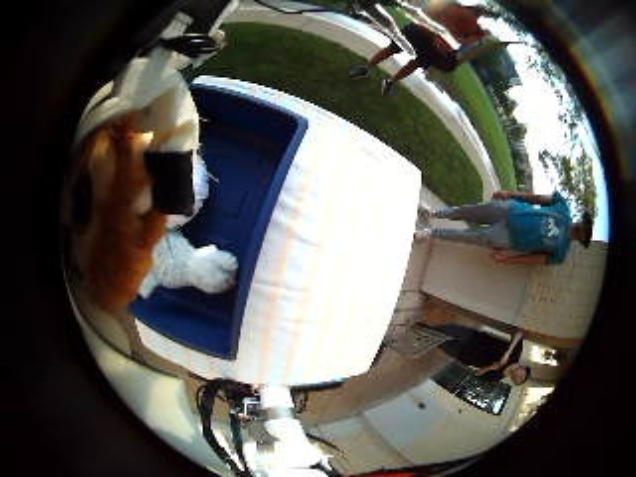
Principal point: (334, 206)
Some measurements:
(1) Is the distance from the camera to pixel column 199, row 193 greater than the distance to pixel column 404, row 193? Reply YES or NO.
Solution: NO
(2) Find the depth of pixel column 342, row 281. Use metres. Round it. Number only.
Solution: 0.33
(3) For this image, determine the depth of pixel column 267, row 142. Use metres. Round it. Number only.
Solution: 0.26
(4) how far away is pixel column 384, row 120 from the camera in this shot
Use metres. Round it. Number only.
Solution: 1.36
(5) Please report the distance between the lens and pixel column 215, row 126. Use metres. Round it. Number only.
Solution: 0.21
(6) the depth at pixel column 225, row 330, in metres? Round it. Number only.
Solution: 0.19
